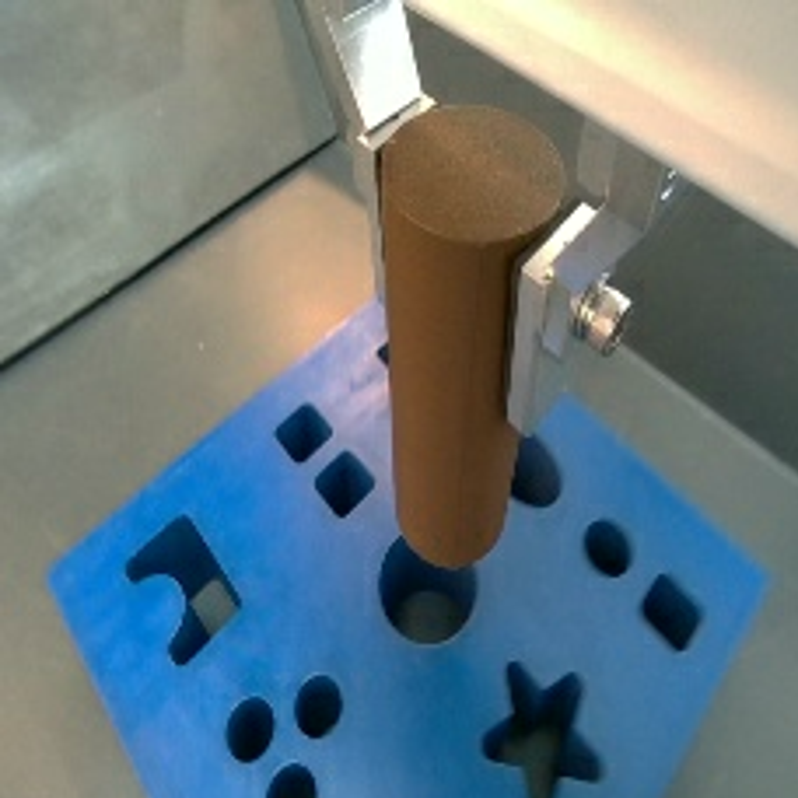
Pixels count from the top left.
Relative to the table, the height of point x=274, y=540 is 5.1 cm.
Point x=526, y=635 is 4.9 cm above the table.
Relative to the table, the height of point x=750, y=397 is 2.2 cm.
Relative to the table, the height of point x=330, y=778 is 5.0 cm.
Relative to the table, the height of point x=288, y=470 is 5.2 cm.
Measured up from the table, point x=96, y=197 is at 3.9 cm.
